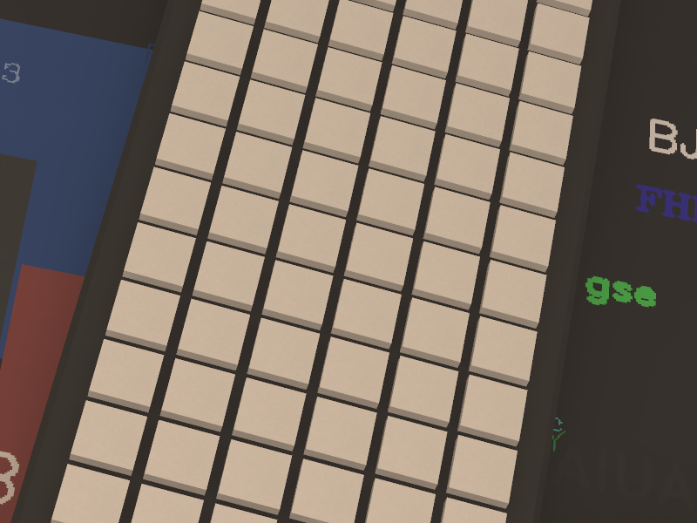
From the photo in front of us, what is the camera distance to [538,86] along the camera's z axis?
706mm

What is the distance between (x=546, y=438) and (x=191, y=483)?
98 mm

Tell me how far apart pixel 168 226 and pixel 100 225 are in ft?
0.059

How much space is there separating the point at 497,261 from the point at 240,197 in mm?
73

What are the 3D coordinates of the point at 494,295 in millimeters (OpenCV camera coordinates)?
(39, 9, 662)

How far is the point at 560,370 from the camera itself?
659mm

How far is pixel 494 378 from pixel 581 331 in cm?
4.3

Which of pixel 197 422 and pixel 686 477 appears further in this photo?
pixel 686 477

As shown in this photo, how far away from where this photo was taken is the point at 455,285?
662 millimetres

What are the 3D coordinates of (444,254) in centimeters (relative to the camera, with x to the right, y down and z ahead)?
(2.6, -0.2, 66.6)

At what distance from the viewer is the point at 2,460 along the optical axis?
624mm

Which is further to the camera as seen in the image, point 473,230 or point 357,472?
point 473,230

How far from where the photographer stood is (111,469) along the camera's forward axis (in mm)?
612

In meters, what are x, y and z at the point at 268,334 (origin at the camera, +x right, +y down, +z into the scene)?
(-0.021, 0.019, 0.641)

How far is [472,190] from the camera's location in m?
0.682

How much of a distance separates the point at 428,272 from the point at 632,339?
0.213 ft

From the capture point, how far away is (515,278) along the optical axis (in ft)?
2.188

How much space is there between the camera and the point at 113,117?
69.0 cm

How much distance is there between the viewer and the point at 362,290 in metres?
0.654

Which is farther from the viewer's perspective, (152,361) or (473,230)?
(473,230)

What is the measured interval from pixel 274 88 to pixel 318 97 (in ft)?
0.044
